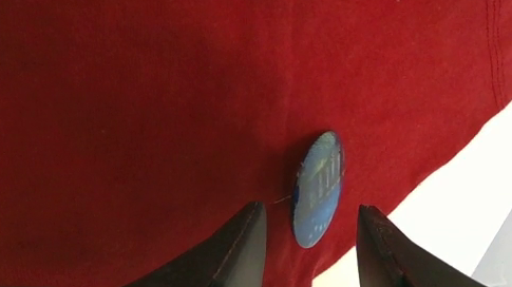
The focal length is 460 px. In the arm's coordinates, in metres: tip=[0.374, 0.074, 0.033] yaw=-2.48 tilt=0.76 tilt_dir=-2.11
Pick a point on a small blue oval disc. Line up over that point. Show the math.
Small blue oval disc: at (320, 176)
Spot straight below the gripper: (294, 194)
Error right in the picture ≈ 0.013 m
Error up in the picture ≈ 0.000 m
Picture right, in the arm's axes = (cos(yaw), sin(yaw)) = (cos(-2.48), sin(-2.48)) = (-0.789, -0.614)
Picture up, in the arm's axes = (-sin(yaw), cos(yaw)) = (0.614, -0.789)
Move = error right · picture right + error up · picture up = 0.013 · (-0.789, -0.614) + 0.000 · (0.614, -0.789) = (-0.010, -0.008) m
New position = tip + move = (0.374, 0.074) + (-0.010, -0.008) = (0.364, 0.066) m
Distance to move = √((-0.010)² + (-0.008)²) = 0.013 m
Lined up before moving (within 0.02 m)? 0.013 < 0.02, so yes
